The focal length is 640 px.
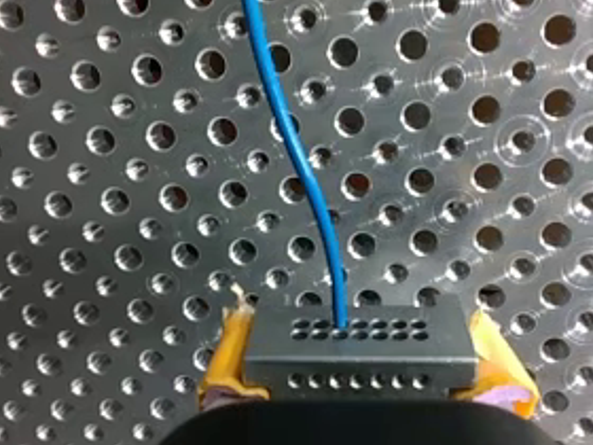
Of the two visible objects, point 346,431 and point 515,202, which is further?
point 515,202

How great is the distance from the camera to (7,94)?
212mm

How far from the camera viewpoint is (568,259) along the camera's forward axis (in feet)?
0.632

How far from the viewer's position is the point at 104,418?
0.247 m

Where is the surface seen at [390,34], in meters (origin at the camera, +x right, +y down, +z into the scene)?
(0.027, -0.053, 0.182)

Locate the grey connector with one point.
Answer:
(361, 342)

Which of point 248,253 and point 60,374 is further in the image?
point 60,374

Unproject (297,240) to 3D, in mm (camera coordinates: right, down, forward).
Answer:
(0, 6, 214)

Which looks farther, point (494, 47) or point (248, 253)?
point (248, 253)

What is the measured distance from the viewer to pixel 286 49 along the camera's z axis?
19.3cm

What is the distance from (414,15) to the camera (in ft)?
0.589

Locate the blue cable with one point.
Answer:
(297, 151)

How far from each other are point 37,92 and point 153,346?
3.67 inches

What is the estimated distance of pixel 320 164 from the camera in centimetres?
20.1

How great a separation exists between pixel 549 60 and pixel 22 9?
0.157 meters

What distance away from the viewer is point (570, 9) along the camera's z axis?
0.171 meters

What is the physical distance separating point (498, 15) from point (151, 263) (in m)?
0.135

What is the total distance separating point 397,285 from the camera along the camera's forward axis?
207mm
